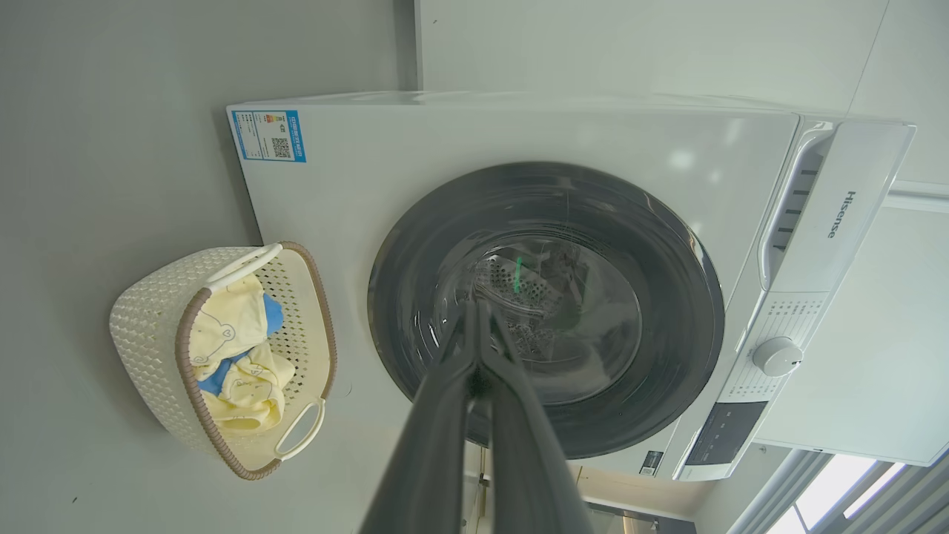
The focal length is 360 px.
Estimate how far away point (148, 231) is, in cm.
43.1
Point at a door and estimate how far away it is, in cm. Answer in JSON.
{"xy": [414, 244], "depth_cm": 49.7}
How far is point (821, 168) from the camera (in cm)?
37.8
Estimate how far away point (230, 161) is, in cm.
53.9
